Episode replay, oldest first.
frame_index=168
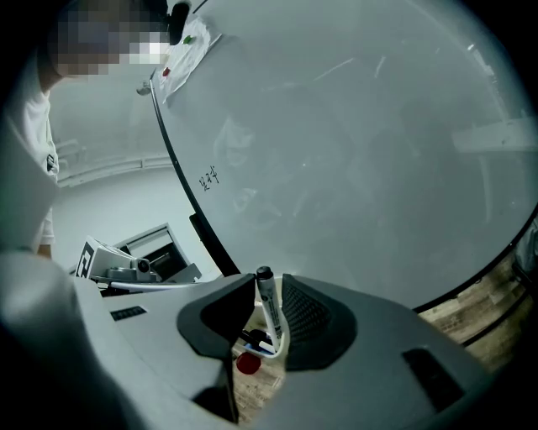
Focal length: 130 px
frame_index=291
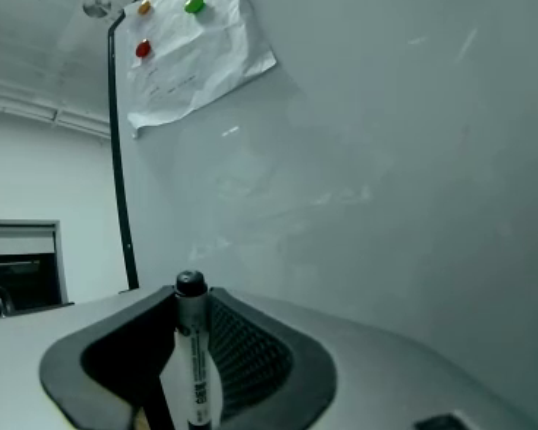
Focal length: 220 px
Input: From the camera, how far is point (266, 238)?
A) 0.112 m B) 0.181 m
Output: B)
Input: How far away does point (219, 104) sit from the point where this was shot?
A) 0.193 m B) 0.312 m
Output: A)
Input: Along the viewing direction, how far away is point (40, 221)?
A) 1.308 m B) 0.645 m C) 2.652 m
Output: A)
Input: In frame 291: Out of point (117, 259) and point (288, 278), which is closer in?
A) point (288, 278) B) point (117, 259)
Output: A)
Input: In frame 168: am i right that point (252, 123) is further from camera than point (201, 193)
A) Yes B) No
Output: B)
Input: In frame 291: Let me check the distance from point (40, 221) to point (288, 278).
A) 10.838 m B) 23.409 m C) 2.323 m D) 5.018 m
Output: C)
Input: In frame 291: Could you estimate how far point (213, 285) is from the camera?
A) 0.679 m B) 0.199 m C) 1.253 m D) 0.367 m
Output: B)
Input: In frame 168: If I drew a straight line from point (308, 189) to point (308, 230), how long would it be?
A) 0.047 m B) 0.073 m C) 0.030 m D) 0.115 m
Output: A)
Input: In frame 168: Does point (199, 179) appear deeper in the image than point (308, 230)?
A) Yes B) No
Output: A)
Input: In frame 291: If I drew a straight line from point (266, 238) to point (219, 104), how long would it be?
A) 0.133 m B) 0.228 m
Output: A)
